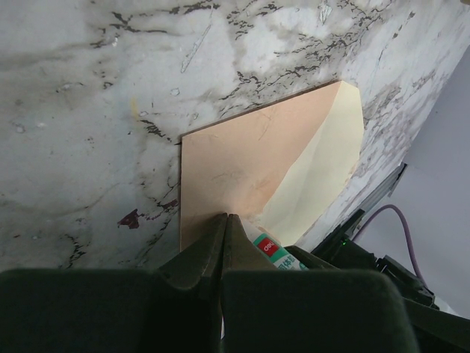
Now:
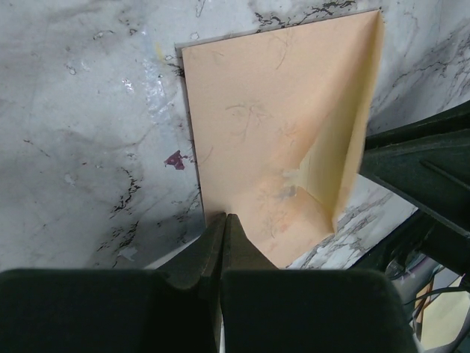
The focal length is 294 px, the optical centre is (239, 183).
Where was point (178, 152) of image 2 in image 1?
[135, 210]
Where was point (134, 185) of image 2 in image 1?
[78, 251]
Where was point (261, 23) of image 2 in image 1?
[240, 82]
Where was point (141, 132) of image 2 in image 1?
[97, 193]
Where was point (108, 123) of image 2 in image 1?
[58, 187]
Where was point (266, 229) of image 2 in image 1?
hidden
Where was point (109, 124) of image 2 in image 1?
[59, 188]
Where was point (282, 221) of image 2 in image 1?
hidden
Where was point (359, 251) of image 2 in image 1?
hidden
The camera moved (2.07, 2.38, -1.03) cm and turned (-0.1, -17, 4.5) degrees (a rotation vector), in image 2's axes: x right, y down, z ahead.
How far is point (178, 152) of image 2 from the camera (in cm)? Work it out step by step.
Same point in image 1: (135, 210)
Lens distortion: small
With the camera's turn undone = (135, 210) rotated by (0.1, 17, -4.5) degrees = (228, 212)
Shift in y = 212 - 152 = 60 px
Pixels from centre = 212 - 183 = 29 px
Depth = (focal length · move down - pixels from centre · move ahead) / shift = (294 · 2.38 - 29 · (-1.03)) / 60 = (699.72 - (-29.87)) / 60 = 729.59 / 60 = 12.2 cm
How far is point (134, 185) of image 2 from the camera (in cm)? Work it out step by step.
Same point in image 1: (78, 251)
Lens distortion: small
With the camera's turn undone = (78, 251) rotated by (0.1, 17, -4.5) degrees = (183, 251)
Shift in y = 251 - 185 = 66 px
Pixels from centre = 251 - 183 = 68 px
Depth = (focal length · move down - pixels from centre · move ahead) / shift = (294 · 2.38 - 68 · (-1.03)) / 66 = (699.72 - (-70.04)) / 66 = 769.76 / 66 = 11.7 cm
